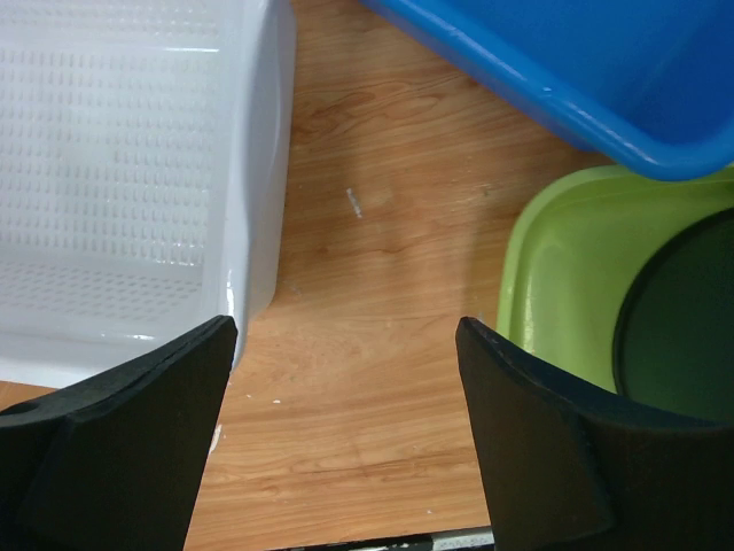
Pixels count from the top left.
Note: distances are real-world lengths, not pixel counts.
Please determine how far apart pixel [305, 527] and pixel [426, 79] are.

The vector from pixel [305, 527] to pixel [426, 79] has a length of 40.3 centimetres.

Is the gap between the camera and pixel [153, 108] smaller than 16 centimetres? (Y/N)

N

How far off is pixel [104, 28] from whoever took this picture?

Pixel [104, 28] sits 38.6 centimetres from the camera.

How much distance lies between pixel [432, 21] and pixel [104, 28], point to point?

The actual distance between pixel [432, 21] and pixel [104, 28] is close to 31.3 centimetres.

